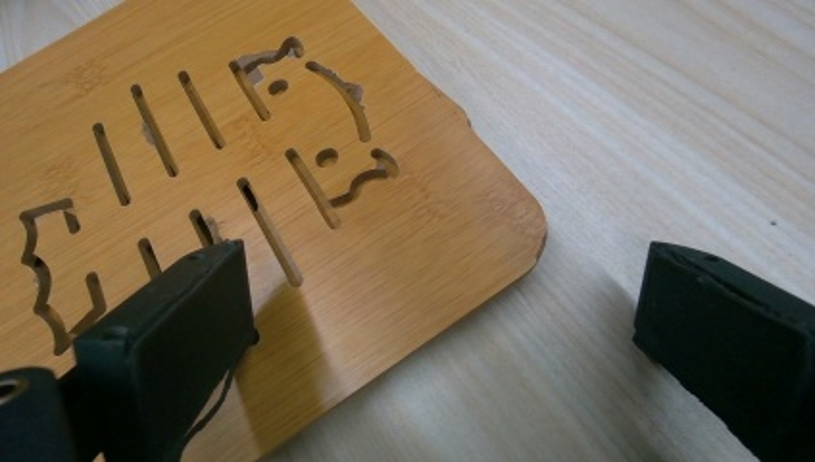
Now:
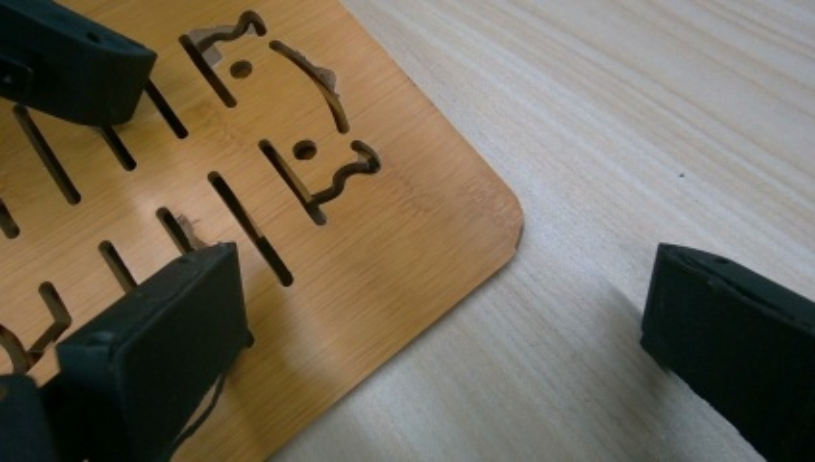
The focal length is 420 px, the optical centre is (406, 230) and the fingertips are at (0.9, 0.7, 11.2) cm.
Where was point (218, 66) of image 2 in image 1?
[258, 85]
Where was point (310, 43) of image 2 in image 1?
[342, 62]
